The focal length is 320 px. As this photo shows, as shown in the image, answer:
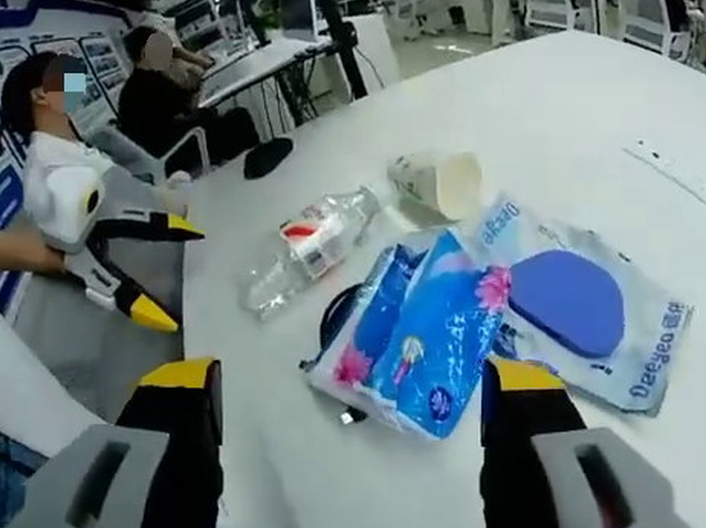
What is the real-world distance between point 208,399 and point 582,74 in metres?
0.73

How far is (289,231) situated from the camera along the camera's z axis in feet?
0.94

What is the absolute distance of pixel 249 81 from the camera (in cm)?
46.9

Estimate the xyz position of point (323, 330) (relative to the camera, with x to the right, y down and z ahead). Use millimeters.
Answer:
(-23, 54, 254)

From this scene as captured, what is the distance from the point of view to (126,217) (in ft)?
0.92

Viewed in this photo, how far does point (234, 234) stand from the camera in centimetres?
40.9

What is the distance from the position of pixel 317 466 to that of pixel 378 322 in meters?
0.12

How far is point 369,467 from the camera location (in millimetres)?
187

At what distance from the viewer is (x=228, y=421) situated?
0.23 metres

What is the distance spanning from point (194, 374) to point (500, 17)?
3.85m

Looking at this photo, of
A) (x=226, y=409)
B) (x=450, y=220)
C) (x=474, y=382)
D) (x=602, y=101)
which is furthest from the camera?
(x=602, y=101)

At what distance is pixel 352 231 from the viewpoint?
0.30 meters

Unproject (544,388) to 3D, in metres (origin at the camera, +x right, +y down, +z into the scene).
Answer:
(0.057, 0.040, 0.080)

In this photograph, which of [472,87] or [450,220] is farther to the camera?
[472,87]

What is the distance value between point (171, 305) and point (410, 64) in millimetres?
3427

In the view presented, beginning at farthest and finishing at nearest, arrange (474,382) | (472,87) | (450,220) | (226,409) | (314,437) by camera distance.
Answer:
1. (472,87)
2. (450,220)
3. (226,409)
4. (314,437)
5. (474,382)

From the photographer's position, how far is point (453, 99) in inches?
19.06

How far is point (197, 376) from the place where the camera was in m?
0.09

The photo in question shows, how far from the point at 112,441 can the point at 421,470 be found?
183mm

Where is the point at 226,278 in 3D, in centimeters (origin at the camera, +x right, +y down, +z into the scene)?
(-14.5, 2.0, 35.4)

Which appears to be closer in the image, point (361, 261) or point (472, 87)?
point (361, 261)

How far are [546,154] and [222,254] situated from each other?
0.42 meters

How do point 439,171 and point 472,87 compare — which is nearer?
point 439,171
